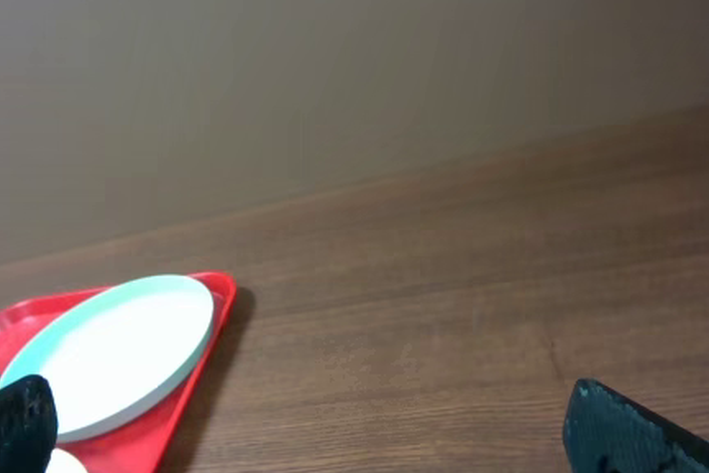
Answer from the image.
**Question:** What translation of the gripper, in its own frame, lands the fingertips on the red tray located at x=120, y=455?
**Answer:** Left by 12.6 centimetres, then down by 22.1 centimetres, then forward by 17.6 centimetres.

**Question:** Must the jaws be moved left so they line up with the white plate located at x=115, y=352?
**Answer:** yes

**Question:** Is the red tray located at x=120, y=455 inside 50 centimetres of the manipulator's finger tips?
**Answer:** yes

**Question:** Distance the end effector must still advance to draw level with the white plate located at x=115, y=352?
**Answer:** About 28.9 centimetres.

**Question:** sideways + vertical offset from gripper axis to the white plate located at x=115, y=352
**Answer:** Left by 16.8 centimetres, then down by 22.9 centimetres.

